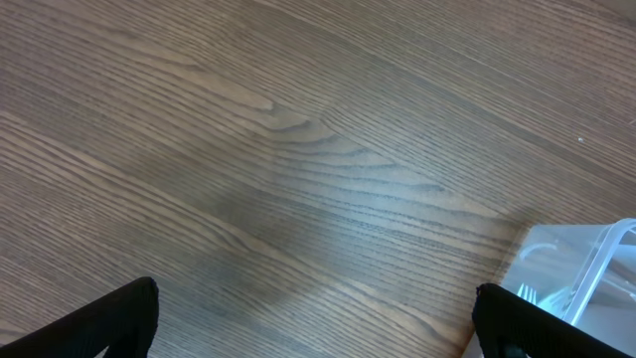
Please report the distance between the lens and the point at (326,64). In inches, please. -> 12.6 inches, roughly.
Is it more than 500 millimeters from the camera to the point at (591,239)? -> No
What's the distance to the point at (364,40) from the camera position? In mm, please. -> Estimated at 323 millimeters.
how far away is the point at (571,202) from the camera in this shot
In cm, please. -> I'd say 32.8 centimeters.
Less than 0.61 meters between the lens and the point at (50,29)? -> Yes
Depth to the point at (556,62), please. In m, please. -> Its depth is about 0.337 meters.
